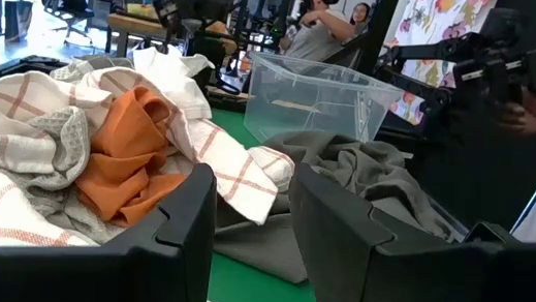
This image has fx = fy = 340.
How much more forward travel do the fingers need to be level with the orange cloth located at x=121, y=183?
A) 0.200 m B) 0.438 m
A) 0.200 m
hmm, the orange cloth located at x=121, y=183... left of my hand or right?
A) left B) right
A) left
